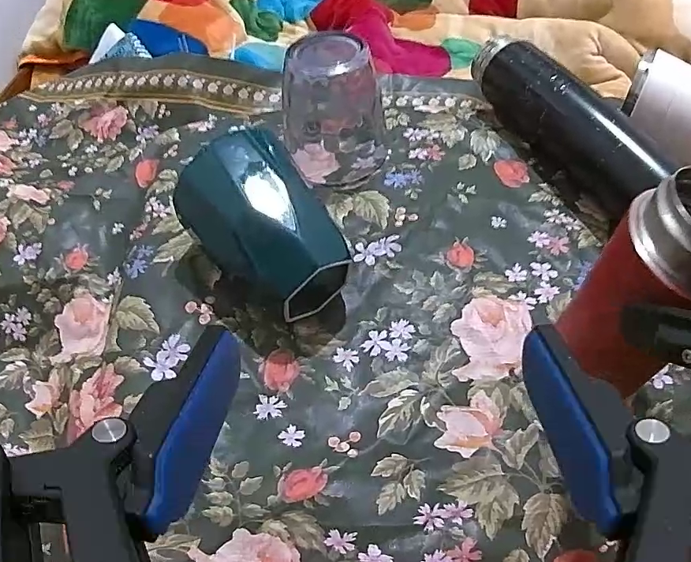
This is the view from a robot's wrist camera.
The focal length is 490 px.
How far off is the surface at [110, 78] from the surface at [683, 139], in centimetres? 60.2
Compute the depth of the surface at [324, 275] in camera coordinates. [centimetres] 24.0
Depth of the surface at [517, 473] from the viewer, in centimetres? 21.0
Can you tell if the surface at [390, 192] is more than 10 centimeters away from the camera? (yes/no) Yes
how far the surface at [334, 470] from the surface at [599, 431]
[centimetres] 15.6
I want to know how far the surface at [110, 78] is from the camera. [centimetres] 50.3
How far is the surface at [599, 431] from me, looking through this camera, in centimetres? 7.8
